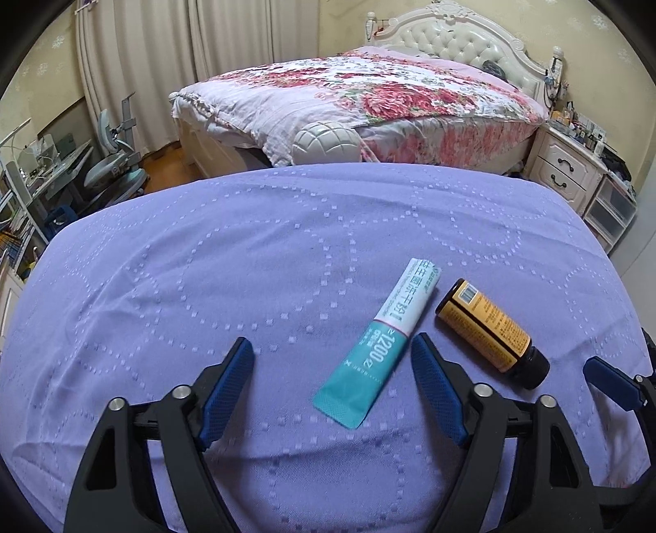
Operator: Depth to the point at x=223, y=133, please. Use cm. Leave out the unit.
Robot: 45.7
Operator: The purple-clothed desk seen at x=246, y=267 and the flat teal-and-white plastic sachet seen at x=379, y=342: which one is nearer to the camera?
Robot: flat teal-and-white plastic sachet
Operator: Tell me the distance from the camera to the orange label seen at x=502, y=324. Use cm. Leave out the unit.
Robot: 9.9
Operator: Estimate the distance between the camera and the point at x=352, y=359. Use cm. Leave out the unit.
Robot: 10.9
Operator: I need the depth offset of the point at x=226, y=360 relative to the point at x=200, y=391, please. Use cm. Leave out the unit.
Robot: 2.1
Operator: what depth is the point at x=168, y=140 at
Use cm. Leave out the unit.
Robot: 182.1
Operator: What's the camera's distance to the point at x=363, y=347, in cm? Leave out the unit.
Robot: 11.2
